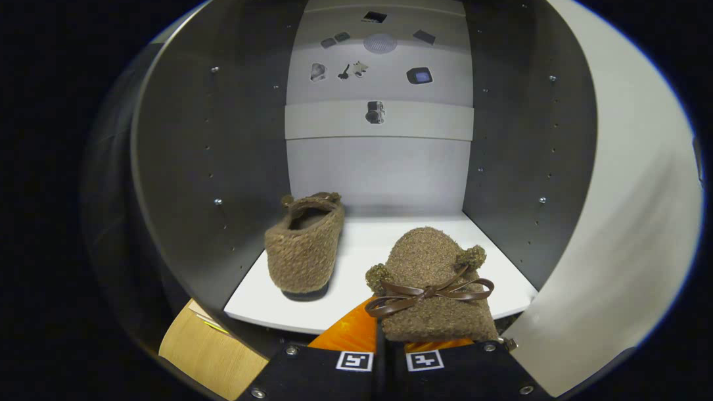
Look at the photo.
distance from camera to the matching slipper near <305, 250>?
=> Approximately 17.7 cm
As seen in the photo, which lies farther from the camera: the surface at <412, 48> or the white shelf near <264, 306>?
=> The surface at <412, 48>
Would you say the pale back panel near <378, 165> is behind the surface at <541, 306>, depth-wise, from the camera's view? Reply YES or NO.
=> YES
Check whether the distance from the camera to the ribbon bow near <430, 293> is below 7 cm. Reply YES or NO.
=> NO
